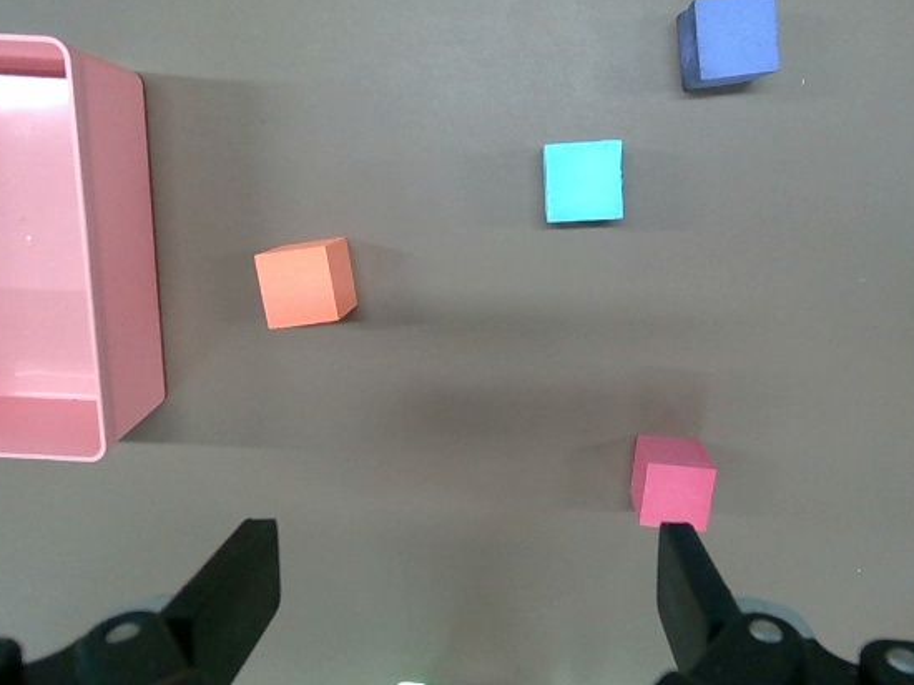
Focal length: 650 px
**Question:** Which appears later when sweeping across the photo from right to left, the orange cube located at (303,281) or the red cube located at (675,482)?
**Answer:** the orange cube

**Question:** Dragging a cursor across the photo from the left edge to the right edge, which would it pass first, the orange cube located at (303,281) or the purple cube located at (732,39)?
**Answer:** the orange cube

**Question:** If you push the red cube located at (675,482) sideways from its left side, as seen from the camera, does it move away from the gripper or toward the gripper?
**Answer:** away from the gripper

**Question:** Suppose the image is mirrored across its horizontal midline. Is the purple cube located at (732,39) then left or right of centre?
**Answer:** right

